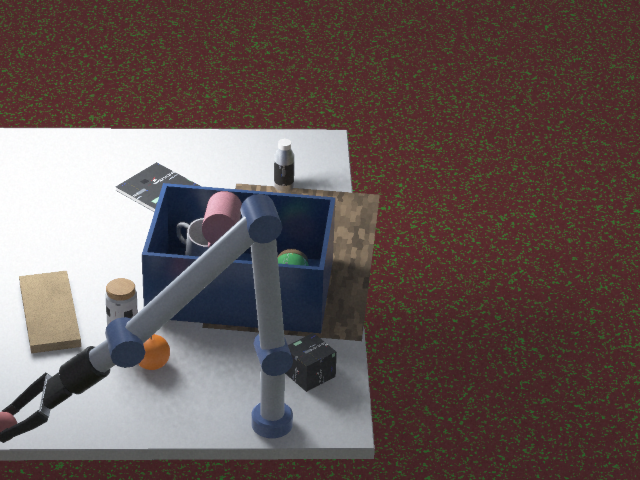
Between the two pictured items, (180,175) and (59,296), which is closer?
(59,296)

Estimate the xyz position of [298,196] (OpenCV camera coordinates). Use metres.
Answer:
(-0.047, -0.095, 3.814)

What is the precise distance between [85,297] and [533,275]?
67.57 inches

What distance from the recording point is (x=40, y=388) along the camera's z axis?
329.3 cm

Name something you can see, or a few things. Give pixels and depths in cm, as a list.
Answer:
- mug (220, 216): 366.0 cm

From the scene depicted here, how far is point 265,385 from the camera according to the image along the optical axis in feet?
11.120

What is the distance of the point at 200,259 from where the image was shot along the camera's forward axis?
3143 millimetres

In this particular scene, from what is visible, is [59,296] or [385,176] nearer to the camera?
[59,296]

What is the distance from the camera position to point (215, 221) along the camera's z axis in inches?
144.32

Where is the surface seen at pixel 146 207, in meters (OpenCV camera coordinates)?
(-0.402, -0.075, 4.052)

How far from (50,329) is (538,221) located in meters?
2.053

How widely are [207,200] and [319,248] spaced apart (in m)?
0.272

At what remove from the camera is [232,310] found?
3.697 m

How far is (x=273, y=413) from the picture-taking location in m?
3.427

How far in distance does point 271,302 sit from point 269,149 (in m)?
1.058

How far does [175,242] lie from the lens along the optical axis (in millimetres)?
3922

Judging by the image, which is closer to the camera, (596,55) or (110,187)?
(110,187)

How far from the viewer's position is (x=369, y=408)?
352.7 centimetres
